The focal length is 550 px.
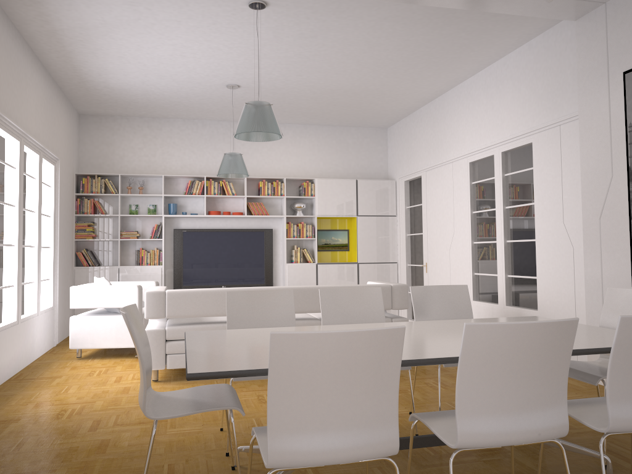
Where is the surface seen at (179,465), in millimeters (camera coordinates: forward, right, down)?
(3079, -766, 1348)

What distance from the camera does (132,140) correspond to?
30.0 feet

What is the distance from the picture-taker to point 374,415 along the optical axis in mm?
1917

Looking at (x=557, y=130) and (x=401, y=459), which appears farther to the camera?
(x=557, y=130)

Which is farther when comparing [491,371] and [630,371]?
[630,371]

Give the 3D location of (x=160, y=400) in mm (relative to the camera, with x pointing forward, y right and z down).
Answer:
(2726, -773, 873)

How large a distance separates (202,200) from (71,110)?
2422 mm

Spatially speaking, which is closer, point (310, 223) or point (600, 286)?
point (600, 286)

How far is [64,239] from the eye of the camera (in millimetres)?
7820

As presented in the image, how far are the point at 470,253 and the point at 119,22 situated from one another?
5026 millimetres

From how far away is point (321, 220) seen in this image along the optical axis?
32.0ft

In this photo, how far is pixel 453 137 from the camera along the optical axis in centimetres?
774

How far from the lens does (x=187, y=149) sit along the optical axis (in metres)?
9.34

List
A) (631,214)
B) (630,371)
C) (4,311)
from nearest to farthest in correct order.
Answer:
(630,371), (631,214), (4,311)

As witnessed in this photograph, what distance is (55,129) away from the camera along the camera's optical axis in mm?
7244

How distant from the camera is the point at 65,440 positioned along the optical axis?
3.50m

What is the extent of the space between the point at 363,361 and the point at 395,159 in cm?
824

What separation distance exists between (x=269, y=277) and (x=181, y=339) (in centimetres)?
429

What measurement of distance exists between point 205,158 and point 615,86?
6.51 meters

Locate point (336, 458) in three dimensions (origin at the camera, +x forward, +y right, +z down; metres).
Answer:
(1.86, 0.07, 0.79)

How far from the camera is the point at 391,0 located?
466 cm

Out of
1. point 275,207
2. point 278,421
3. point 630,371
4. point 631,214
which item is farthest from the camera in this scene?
point 275,207

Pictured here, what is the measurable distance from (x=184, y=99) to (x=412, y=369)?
5.17 m
